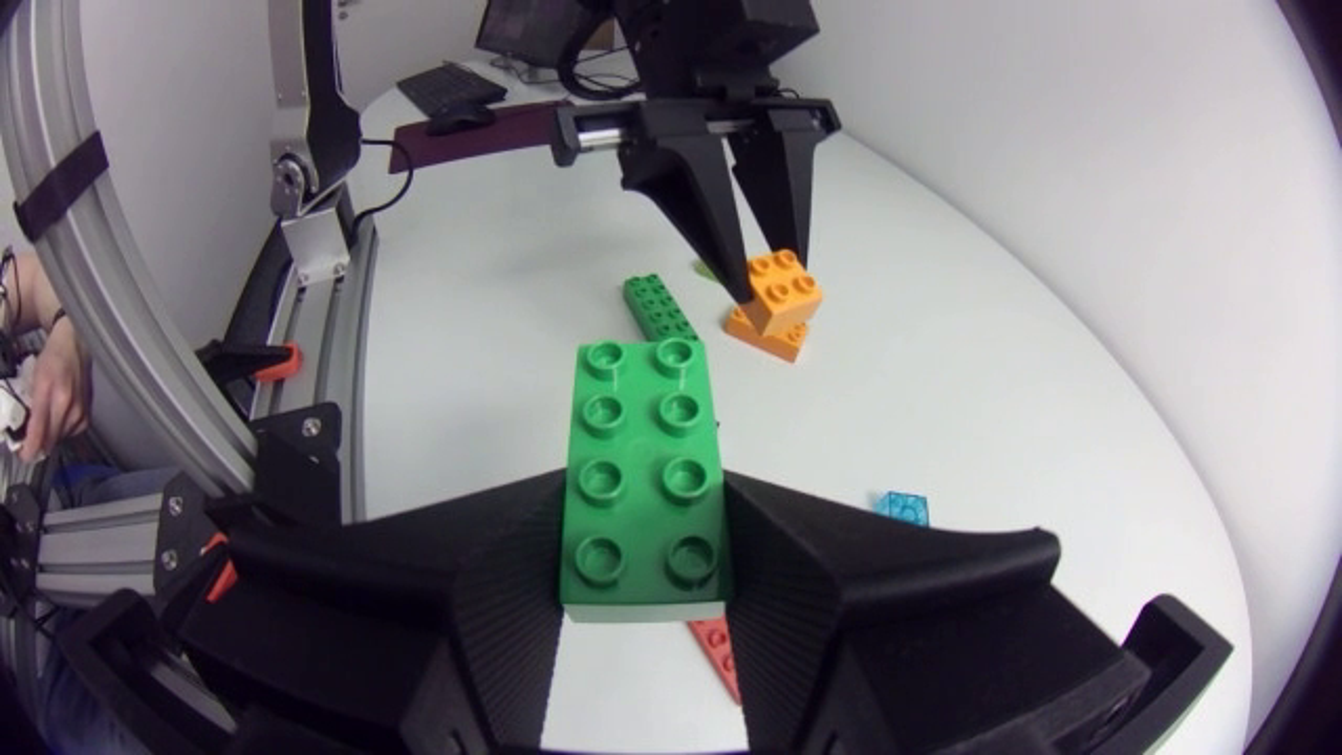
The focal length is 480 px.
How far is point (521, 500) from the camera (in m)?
0.076
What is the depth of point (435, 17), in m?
1.887
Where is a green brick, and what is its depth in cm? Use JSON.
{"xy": [646, 477], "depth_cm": 9.8}
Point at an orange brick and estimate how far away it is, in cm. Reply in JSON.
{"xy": [776, 296], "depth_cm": 20.3}
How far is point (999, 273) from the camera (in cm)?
54.4
